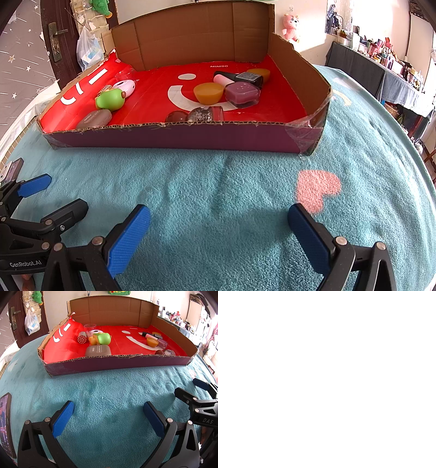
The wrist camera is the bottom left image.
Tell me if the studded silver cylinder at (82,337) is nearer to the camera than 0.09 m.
No.
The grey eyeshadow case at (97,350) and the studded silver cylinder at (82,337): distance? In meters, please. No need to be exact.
Estimated: 0.08 m.
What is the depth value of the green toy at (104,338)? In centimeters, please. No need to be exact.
Around 16 cm.
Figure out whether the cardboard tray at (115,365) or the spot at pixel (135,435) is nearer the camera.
The spot at pixel (135,435) sits closer.
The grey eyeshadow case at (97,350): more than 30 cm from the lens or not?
No.
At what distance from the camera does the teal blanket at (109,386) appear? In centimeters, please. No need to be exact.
Somewhere near 13 cm.
